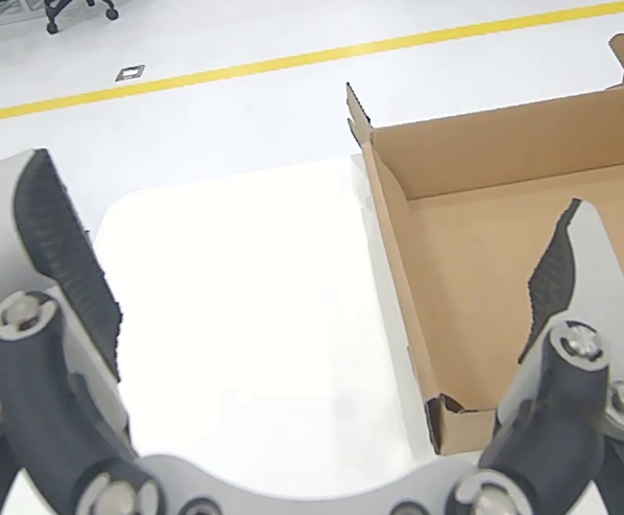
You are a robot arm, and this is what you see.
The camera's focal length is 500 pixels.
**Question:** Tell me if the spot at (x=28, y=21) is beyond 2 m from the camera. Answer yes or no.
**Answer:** Yes

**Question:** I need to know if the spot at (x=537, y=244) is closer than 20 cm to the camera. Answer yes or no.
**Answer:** No

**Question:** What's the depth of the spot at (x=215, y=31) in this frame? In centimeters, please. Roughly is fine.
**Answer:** 238 cm.

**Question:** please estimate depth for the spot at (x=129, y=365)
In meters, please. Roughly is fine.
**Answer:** It's 0.37 m away.

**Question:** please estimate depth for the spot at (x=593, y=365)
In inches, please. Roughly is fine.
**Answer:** I'd say 3 in.

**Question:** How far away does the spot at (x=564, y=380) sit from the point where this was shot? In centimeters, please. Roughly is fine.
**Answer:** Approximately 8 cm.

